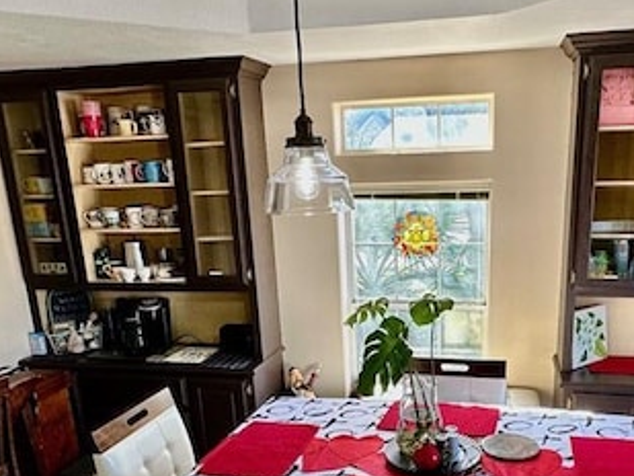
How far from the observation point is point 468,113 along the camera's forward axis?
327 cm

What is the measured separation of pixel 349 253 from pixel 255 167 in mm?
719

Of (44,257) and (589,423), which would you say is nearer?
(589,423)

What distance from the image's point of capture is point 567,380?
2.77m

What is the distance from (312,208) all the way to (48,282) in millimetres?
2443

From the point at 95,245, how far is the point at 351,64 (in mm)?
1831

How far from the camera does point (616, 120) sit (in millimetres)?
2712

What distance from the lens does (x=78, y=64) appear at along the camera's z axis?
11.1ft

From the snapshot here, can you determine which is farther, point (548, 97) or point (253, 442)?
point (548, 97)

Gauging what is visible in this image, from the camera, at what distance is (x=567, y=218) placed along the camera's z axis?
300cm

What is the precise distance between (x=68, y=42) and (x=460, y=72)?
185 centimetres

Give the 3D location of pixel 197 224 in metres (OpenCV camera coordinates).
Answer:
(-0.64, -0.04, 3.48)

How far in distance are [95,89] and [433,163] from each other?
6.08ft

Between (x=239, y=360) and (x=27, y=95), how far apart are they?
181 centimetres

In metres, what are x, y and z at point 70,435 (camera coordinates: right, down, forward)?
(-1.37, 1.14, 3.36)

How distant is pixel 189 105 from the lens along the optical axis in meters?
3.41

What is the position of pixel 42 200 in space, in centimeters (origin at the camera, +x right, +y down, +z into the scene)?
(-156, -17, 372)

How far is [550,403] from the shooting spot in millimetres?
3159

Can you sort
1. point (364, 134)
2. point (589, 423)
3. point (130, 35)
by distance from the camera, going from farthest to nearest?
point (364, 134) > point (130, 35) > point (589, 423)

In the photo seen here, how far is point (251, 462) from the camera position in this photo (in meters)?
1.93

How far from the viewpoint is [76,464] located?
3305 mm

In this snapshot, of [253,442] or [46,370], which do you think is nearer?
[253,442]

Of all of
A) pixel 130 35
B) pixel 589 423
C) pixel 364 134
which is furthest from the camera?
pixel 364 134
